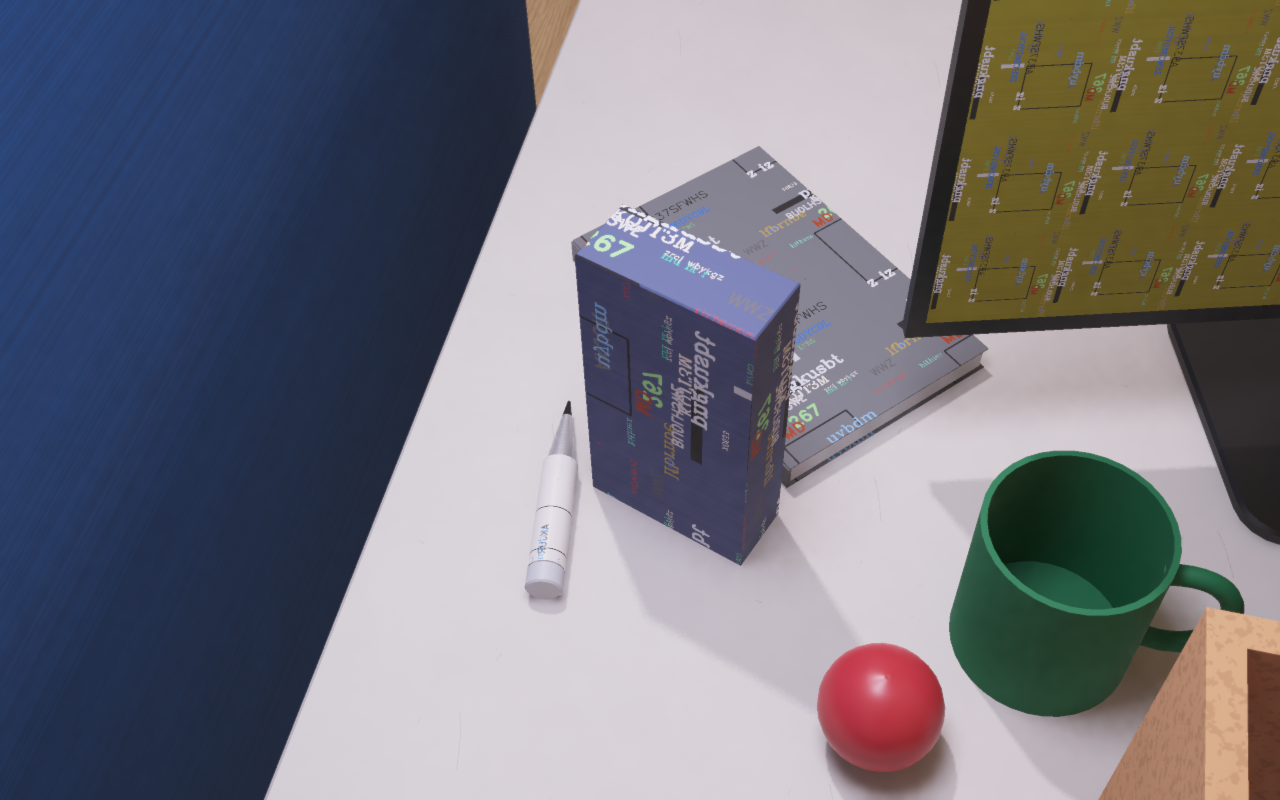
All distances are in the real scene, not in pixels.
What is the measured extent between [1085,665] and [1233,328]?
0.269 meters

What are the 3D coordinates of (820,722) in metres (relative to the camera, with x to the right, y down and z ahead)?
(0.081, 0.144, 0.646)

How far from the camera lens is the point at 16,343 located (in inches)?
24.08

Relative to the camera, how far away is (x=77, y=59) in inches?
24.55

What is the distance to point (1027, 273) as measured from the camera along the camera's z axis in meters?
0.676

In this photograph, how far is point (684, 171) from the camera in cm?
91.0

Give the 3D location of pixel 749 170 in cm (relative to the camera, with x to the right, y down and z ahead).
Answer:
(6.7, -14.1, 88.5)

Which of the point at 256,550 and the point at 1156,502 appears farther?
the point at 256,550

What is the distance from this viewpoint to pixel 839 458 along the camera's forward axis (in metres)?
0.769

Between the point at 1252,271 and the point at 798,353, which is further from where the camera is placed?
the point at 798,353

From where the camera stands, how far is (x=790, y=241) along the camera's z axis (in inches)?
33.35

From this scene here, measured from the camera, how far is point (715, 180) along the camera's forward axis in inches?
34.66

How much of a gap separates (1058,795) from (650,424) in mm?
250

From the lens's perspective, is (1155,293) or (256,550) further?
(256,550)

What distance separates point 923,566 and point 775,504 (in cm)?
8.0

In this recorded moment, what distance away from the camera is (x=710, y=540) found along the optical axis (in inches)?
28.66

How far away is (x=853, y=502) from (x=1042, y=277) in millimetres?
154
